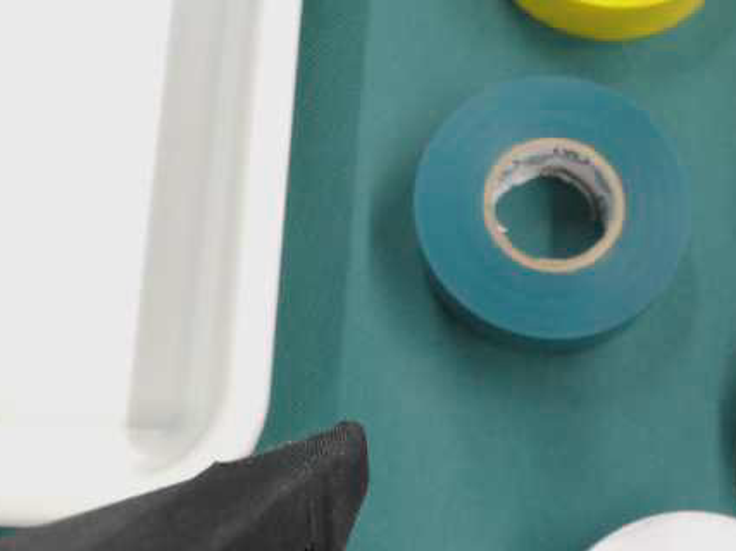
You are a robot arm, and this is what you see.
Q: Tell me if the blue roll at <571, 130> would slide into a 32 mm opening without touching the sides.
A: nope
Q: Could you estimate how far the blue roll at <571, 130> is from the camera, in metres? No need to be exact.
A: 0.29
